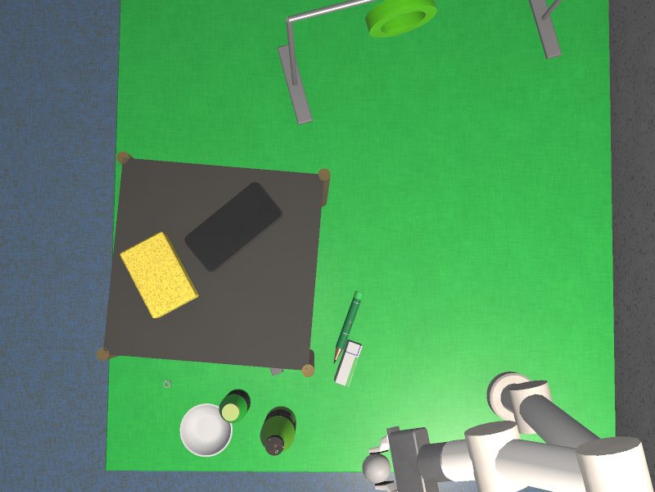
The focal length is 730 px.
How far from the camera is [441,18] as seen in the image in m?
1.475

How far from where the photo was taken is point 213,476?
2.202m

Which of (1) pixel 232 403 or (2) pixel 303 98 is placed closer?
(1) pixel 232 403

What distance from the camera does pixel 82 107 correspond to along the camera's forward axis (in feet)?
7.457

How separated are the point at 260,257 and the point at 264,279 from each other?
0.111 feet

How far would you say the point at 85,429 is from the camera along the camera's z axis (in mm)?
2205

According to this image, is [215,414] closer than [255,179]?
No

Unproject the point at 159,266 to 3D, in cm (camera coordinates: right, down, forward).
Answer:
(-24.5, 2.9, 106.9)

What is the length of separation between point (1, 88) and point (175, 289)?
154.3 centimetres

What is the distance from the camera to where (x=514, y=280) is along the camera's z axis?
144.1 centimetres

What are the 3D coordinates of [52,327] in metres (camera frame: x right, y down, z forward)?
(-0.834, 0.247, 2.224)

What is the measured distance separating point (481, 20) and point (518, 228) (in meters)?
0.424

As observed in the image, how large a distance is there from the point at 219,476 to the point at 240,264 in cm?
129.2

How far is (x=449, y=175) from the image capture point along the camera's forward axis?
4.766 ft

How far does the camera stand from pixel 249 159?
1.447 meters

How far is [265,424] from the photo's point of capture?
1272 millimetres

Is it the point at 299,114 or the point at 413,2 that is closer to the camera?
the point at 413,2
